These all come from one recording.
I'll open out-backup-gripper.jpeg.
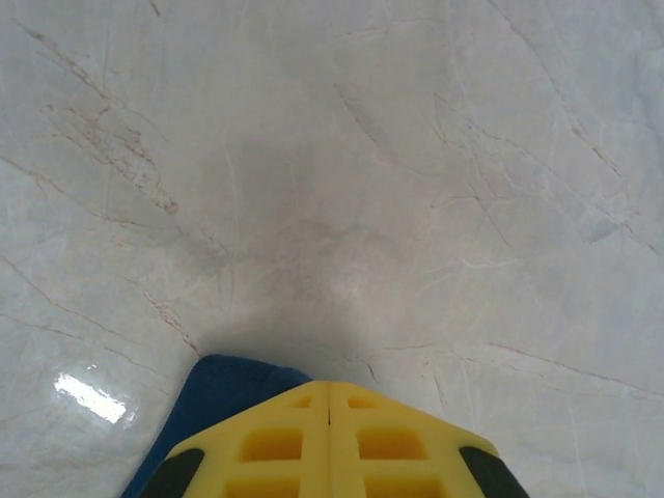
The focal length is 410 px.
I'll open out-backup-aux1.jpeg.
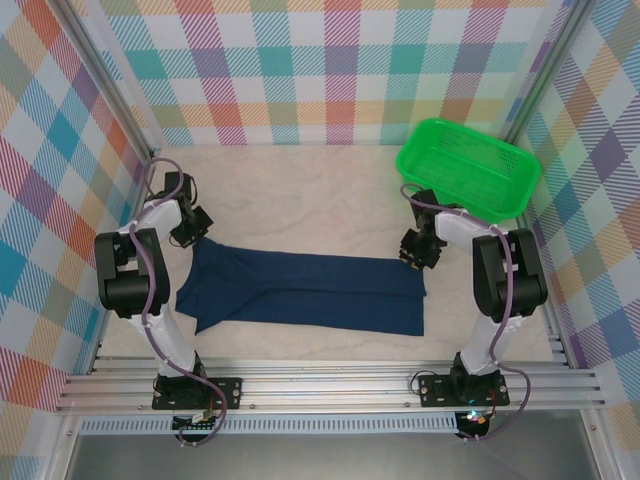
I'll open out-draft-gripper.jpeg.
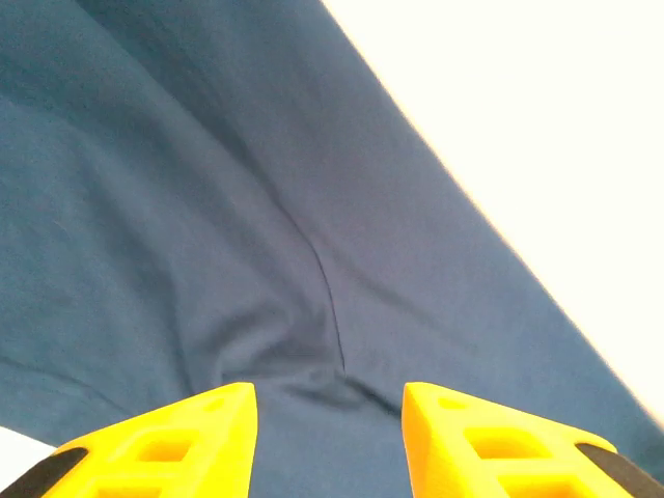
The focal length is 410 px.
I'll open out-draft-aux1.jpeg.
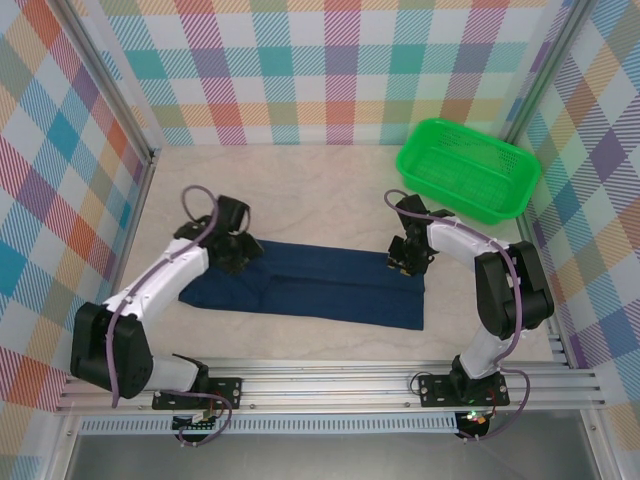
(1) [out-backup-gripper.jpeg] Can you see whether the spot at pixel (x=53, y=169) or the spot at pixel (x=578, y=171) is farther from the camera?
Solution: The spot at pixel (x=578, y=171).
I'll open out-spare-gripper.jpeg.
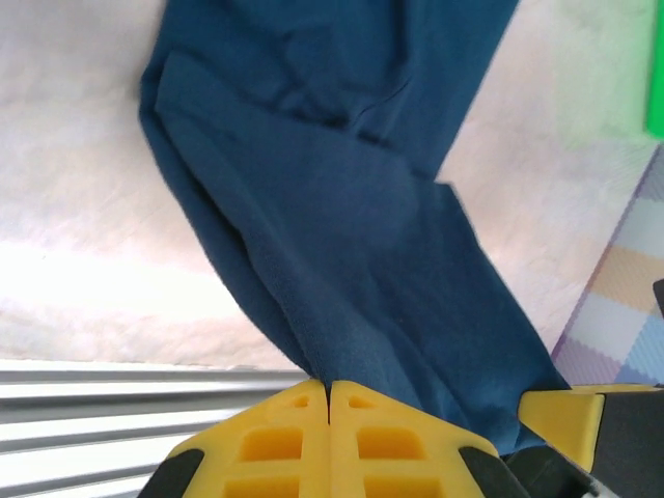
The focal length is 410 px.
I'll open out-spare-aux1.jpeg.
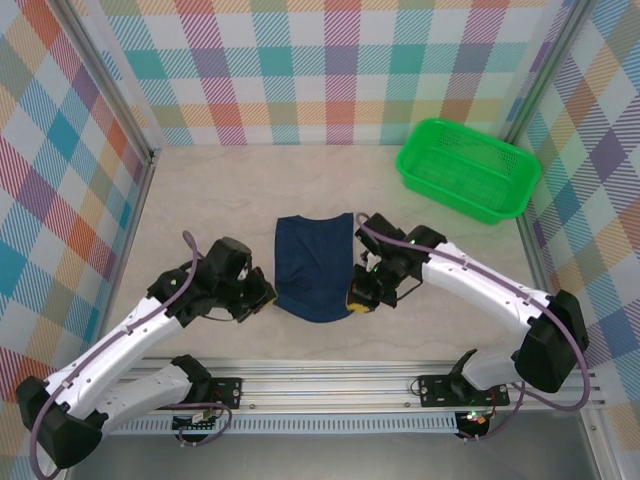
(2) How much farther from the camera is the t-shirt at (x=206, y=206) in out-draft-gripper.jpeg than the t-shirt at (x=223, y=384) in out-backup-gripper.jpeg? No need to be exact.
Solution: 3 in.
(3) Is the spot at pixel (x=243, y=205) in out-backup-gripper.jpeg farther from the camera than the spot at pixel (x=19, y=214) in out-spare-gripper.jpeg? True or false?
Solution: False.
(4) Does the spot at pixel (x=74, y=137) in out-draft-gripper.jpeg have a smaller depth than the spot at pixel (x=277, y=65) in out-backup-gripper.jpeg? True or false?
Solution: False.
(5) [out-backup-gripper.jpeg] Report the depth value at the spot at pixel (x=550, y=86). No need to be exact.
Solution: ~5 in.
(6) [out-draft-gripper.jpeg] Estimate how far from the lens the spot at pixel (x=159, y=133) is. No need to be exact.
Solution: ~6 in.
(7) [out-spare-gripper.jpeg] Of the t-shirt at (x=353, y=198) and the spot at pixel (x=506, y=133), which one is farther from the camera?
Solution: The spot at pixel (x=506, y=133).
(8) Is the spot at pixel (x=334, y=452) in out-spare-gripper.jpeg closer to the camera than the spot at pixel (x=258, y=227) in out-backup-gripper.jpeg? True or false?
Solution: True.
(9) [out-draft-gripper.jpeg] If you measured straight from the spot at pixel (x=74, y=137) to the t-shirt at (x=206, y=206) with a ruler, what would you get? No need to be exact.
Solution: ~2 in.
